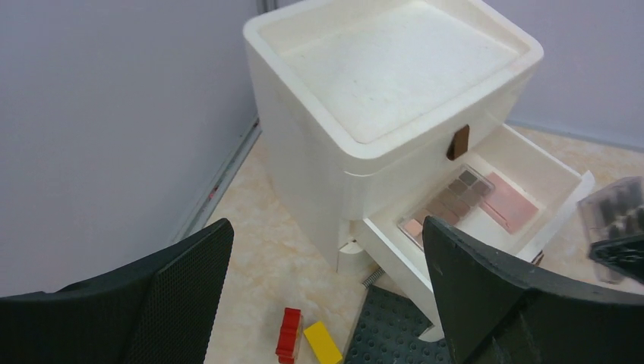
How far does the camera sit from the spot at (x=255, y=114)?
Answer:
Maybe 71.9 cm.
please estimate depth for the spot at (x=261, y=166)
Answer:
It's 57.2 cm away.
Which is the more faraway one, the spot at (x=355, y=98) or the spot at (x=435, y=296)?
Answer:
The spot at (x=355, y=98).
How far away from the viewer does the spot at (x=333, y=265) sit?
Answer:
45.2 cm or so.
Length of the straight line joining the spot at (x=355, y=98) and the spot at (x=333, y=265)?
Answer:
My estimate is 24.0 cm.
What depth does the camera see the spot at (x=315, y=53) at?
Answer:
Roughly 35.6 cm.
